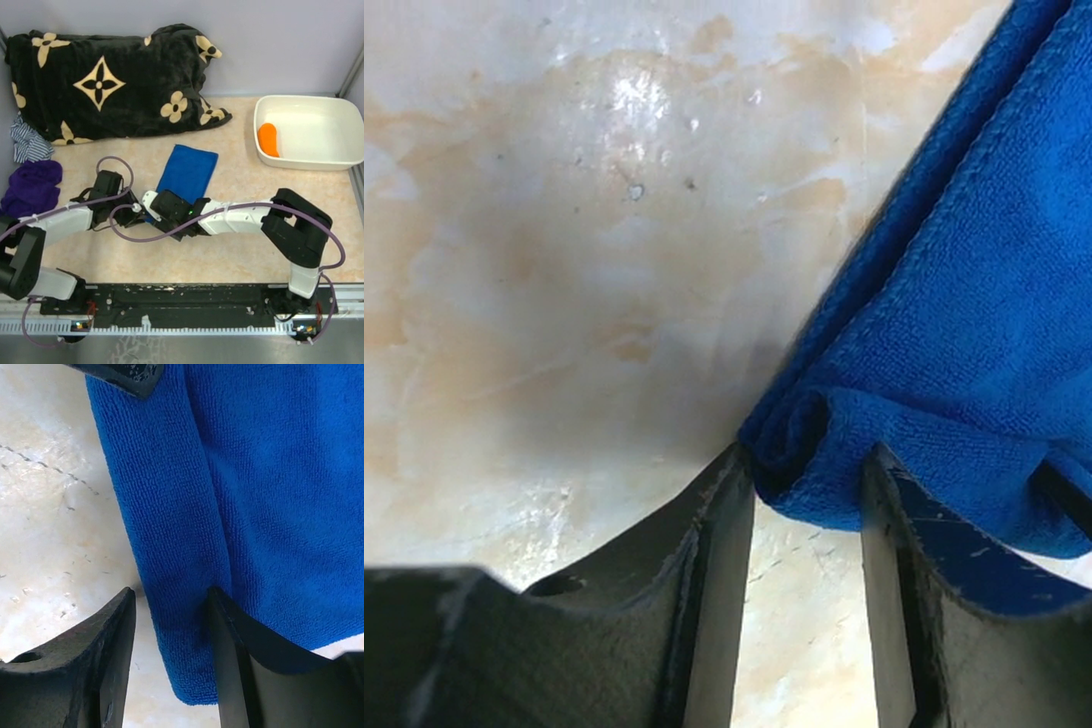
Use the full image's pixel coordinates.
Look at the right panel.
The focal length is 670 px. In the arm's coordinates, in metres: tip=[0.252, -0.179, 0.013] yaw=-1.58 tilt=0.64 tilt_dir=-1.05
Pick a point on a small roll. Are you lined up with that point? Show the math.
Small roll: at (830, 455)
Where the gripper would land if it went straight down: (800, 456)
Gap right in the image ≈ 0.005 m
Gap up in the image ≈ 0.002 m
Image right, in the arm's axes = (cos(yaw), sin(yaw)) = (cos(-1.58), sin(-1.58)) = (-0.009, -1.000)
Image up, in the arm's axes = (-sin(yaw), cos(yaw)) = (1.000, -0.009)
Move = gap right × image right + gap up × image up = 0.005 × (-0.009, -1.000) + 0.002 × (1.000, -0.009) = (0.002, -0.005) m
Goal = tip + move = (0.252, -0.179) + (0.002, -0.005) = (0.254, -0.184) m
Distance to move = √(0.002² + (-0.005)²) = 0.005 m
Lined up (within 0.02 m)? 0.005 < 0.02, so yes
